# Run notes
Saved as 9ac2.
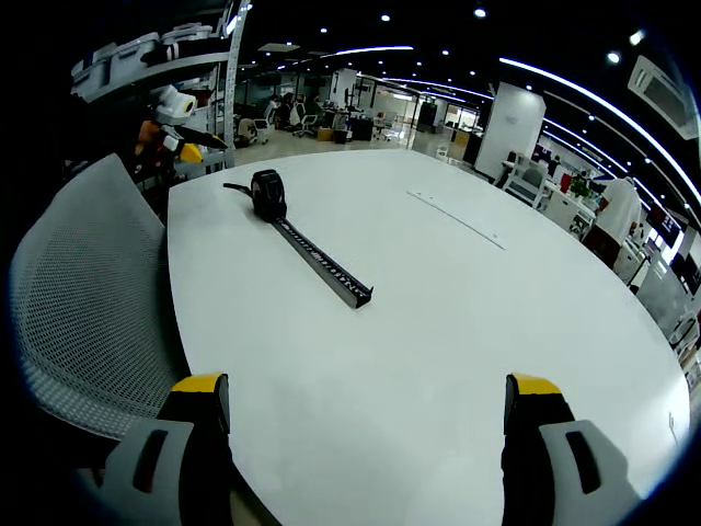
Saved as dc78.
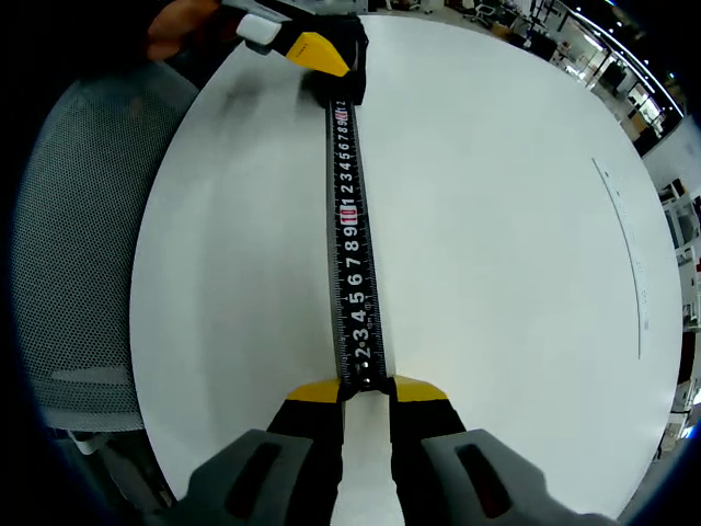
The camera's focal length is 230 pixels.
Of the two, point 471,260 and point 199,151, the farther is point 199,151.
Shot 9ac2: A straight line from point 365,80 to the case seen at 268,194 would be 675 centimetres long.
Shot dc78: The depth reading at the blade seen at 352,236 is 13 centimetres.
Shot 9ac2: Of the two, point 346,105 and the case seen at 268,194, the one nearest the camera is the case seen at 268,194.
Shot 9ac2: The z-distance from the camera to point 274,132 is 452 centimetres.
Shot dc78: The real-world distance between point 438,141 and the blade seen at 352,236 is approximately 12 centimetres.
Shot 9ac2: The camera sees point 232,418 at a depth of 16 centimetres.
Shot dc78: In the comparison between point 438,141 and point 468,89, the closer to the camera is point 438,141.
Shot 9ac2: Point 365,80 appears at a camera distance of 484 centimetres.
